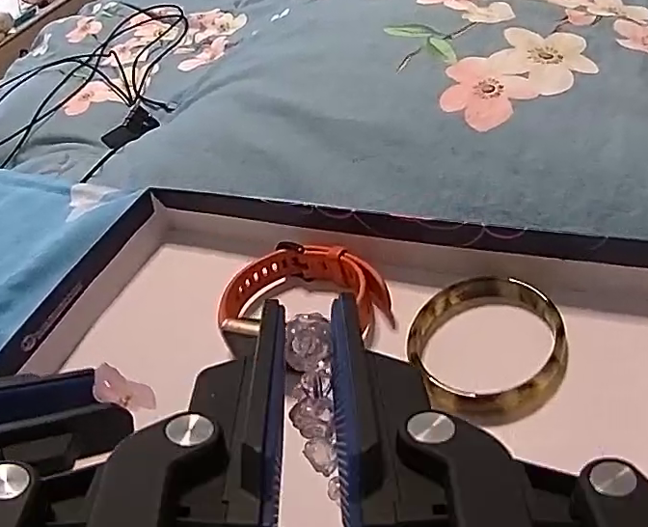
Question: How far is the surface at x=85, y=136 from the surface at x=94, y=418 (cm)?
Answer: about 62.3 centimeters

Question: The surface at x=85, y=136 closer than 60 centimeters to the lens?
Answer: no

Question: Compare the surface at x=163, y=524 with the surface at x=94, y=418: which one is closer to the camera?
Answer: the surface at x=163, y=524

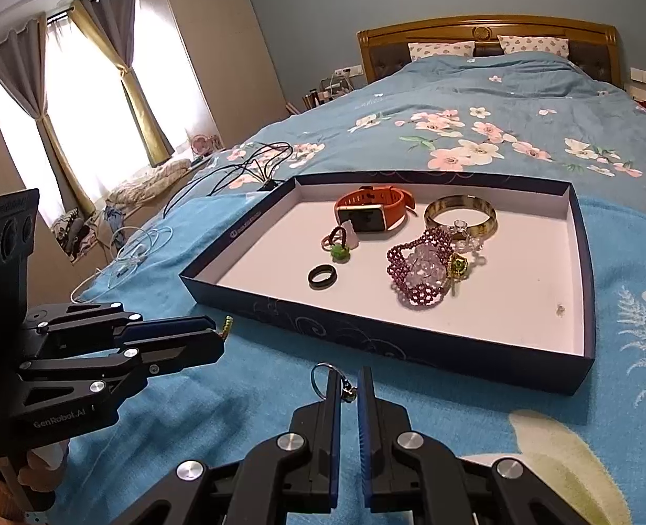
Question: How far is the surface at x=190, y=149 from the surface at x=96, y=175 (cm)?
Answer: about 84.9 centimeters

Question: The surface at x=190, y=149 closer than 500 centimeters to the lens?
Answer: yes

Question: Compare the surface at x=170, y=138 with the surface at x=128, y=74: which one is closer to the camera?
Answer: the surface at x=128, y=74

